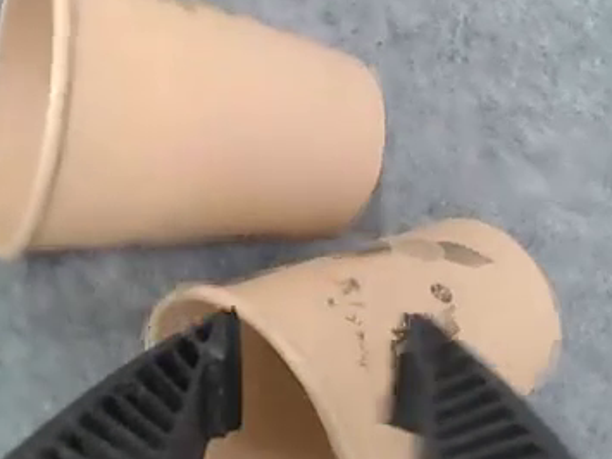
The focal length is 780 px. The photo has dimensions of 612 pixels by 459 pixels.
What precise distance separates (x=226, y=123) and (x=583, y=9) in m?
0.219

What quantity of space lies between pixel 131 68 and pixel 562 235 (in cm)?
18.3

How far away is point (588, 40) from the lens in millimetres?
323

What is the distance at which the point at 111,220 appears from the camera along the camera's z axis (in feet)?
0.556

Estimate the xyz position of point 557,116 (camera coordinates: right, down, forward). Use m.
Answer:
(0.097, -0.044, 0.300)

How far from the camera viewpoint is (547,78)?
305 millimetres

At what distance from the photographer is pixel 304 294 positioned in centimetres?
16.0

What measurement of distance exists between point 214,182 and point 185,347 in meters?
0.063

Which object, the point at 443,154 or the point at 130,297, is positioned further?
the point at 443,154

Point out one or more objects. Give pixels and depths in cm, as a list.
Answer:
- plain cup (185, 144): 16.7 cm
- outer cup (502, 306): 19.9 cm

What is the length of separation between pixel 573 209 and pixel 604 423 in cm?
7.6

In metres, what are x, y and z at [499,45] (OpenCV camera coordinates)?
(0.075, -0.072, 0.301)

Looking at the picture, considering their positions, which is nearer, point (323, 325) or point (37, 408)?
point (323, 325)

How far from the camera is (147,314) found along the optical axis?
0.702ft

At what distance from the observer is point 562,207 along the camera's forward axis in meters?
0.286

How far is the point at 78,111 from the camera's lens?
150 mm

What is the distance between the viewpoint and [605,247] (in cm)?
28.9

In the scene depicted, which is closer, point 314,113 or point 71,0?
point 71,0
